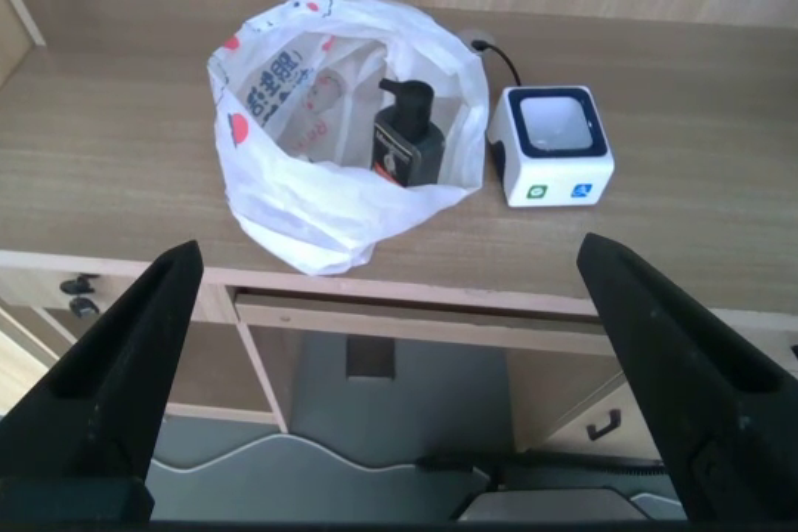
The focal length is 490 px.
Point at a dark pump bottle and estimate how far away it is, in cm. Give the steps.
Location: (407, 135)
Edges: (406, 185), (412, 82)
Apparent span = √((412 - 406)² + (185 - 82)²) = 103 px
True span ≈ 8.6 cm
Distance from the camera = focal length · true span / apparent span = 490 · 8.6 / 103 = 40.9 cm
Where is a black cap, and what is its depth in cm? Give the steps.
Location: (413, 93)
Edges: (404, 136), (407, 81)
Apparent span = √((407 - 404)² + (136 - 81)²) = 55 px
True span ≈ 4.3 cm
Distance from the camera = focal length · true span / apparent span = 490 · 4.3 / 55 = 38.3 cm
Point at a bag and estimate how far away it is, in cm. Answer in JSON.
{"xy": [305, 61], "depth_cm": 55.3}
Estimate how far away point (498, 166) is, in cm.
50.7
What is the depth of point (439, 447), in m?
1.063
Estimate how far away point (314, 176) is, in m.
0.386
